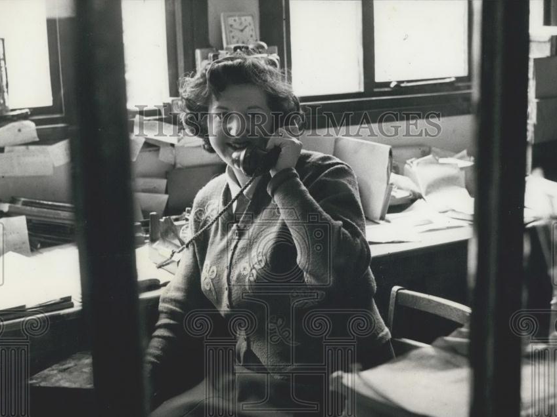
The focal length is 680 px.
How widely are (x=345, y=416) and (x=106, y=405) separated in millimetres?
997

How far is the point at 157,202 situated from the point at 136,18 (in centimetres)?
67

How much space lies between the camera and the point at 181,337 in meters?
1.75

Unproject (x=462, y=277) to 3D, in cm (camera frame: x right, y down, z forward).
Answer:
(60, 23, 224)

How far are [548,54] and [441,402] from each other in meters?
1.82

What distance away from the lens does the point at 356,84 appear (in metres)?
2.91

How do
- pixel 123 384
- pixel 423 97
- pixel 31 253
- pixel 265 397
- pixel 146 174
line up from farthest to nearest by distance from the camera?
pixel 423 97
pixel 146 174
pixel 31 253
pixel 265 397
pixel 123 384

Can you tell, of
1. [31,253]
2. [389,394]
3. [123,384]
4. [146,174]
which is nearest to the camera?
[123,384]

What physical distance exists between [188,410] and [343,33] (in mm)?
1792

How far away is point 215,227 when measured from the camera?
181 cm

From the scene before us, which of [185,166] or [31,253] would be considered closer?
[31,253]

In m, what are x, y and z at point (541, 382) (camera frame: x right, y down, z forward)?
(0.47, 0.31, 1.23)

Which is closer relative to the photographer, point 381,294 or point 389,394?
point 389,394

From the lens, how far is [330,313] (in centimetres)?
169

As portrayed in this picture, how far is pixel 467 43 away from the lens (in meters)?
3.14

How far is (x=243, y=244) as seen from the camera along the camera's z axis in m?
1.72

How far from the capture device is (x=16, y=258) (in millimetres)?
1903

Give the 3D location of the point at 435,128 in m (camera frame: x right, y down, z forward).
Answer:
(0.69, -0.36, 3.03)

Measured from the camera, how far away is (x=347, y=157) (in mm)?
2466

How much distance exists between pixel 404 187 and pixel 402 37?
0.75 meters

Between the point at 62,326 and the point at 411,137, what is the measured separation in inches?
70.9

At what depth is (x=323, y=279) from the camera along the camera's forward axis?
1.62m
